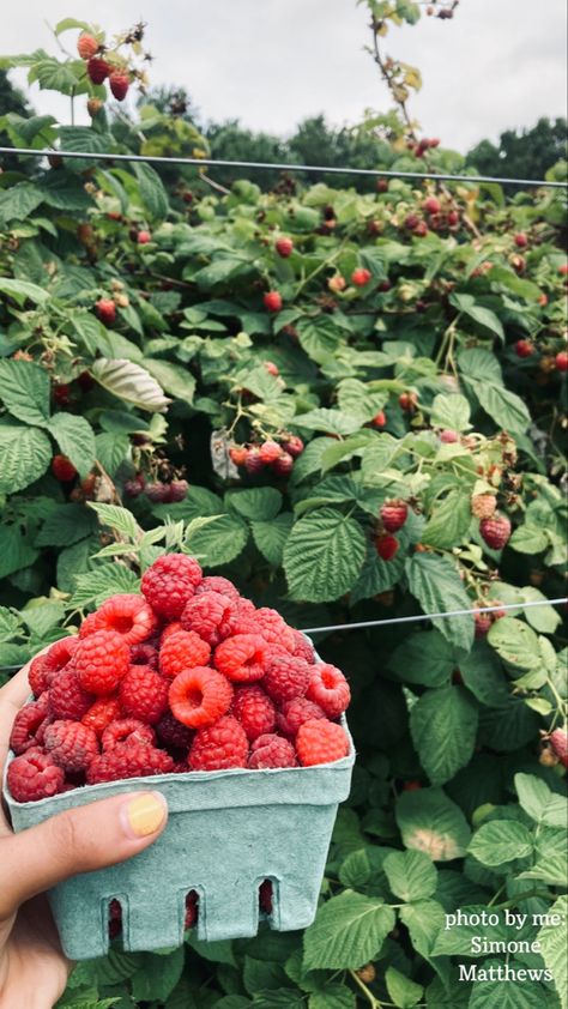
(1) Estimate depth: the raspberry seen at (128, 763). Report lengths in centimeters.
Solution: 41.2 cm.
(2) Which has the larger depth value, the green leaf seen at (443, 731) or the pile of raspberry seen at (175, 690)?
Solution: The green leaf.
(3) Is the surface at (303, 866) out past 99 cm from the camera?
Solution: No.
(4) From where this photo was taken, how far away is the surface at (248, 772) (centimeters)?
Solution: 41.3 cm.
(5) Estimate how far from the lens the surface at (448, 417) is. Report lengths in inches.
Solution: 27.3 in.
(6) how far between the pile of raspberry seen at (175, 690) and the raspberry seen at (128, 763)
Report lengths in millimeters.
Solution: 30 mm.
